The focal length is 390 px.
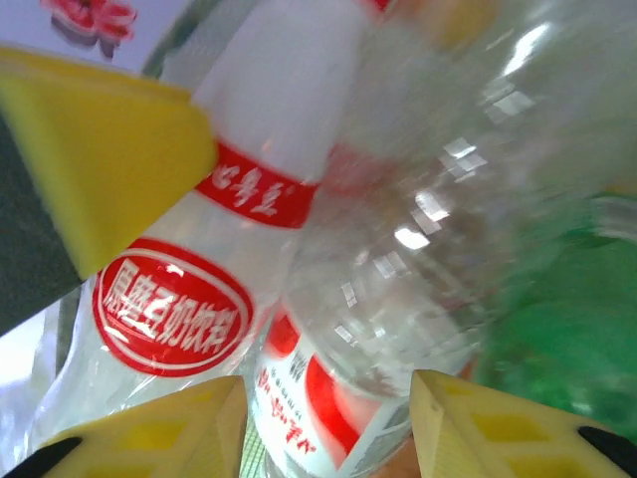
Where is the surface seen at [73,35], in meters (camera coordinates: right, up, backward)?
(-0.296, 0.244, -0.457)

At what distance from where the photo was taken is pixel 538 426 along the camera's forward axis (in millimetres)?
65

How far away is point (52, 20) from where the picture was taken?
43.9 centimetres

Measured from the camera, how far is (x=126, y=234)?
7.4 centimetres

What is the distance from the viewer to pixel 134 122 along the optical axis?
71mm

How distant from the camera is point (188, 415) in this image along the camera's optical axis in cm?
7.1

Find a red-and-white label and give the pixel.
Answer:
(328,399)

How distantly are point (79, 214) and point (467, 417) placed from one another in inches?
3.00

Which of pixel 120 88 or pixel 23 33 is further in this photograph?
pixel 23 33

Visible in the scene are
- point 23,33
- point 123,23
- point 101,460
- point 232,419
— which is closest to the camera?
point 101,460

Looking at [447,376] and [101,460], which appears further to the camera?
[447,376]

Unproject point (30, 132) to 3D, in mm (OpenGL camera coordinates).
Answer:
(-44, 16, -59)

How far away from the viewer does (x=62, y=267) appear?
6.8cm

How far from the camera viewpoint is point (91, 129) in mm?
65

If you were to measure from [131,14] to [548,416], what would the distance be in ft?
1.965

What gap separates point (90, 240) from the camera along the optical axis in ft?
0.226
